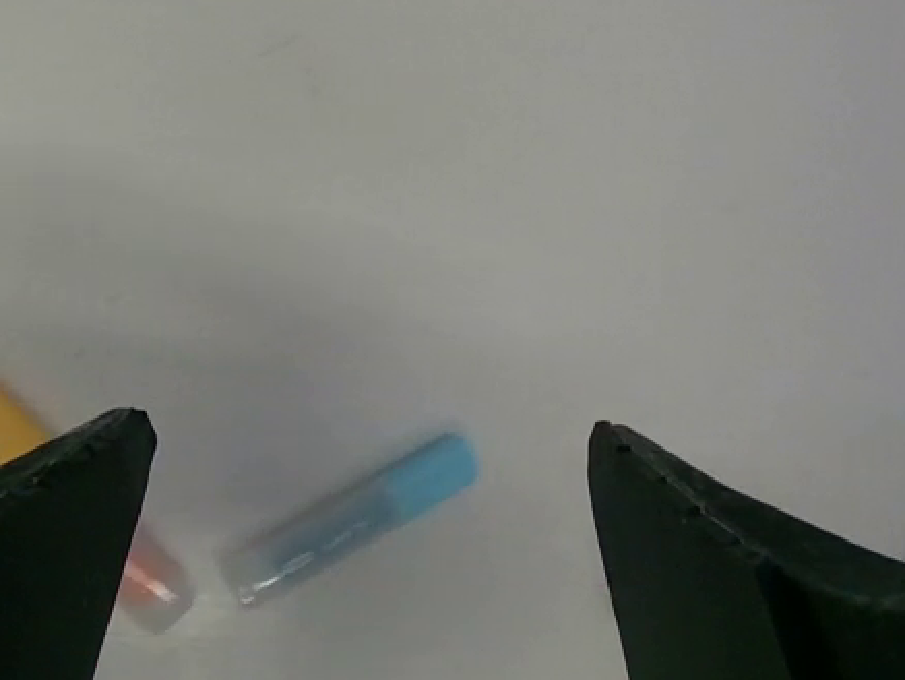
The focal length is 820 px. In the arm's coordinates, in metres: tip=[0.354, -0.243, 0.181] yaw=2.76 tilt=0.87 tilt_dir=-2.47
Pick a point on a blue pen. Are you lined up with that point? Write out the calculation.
Blue pen: at (317, 538)
Going straight down, the gripper lands at: (143, 327)
Error right in the picture ~ 0.064 m
Error up in the picture ~ -0.089 m
Picture right, in the arm's axes = (cos(yaw), sin(yaw)) = (cos(2.76), sin(2.76)) = (-0.928, 0.372)
Picture up, in the arm's axes = (-sin(yaw), cos(yaw)) = (-0.372, -0.928)
Move = error right * picture right + error up * picture up = 0.064 * (-0.928, 0.372) + (-0.089) * (-0.372, -0.928) = (-0.026, 0.106) m
Goal = tip + move = (0.354, -0.243) + (-0.026, 0.106) = (0.328, -0.137) m
Length of the move = sqrt((-0.026)**2 + 0.106**2) = 0.109 m
Lined up (within 0.02 m)? 0.109 >= 0.02, so no
